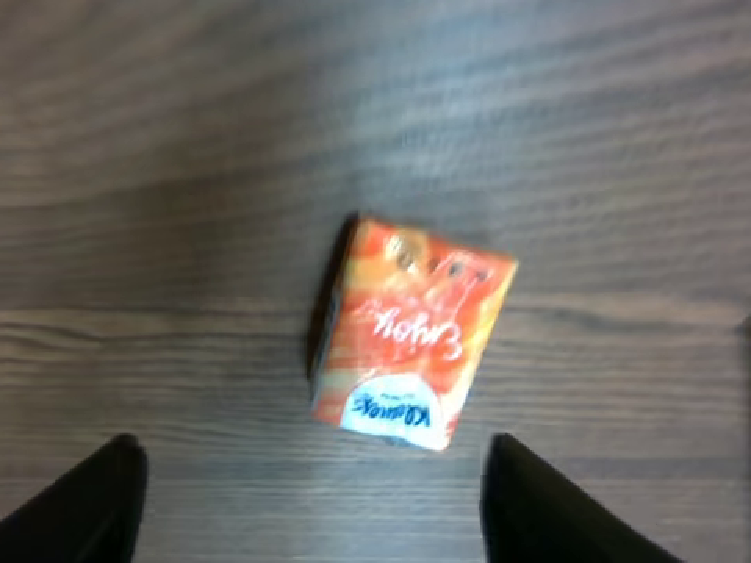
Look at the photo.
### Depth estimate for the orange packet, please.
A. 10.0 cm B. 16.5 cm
B

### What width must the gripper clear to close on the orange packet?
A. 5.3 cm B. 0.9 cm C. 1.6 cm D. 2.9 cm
A

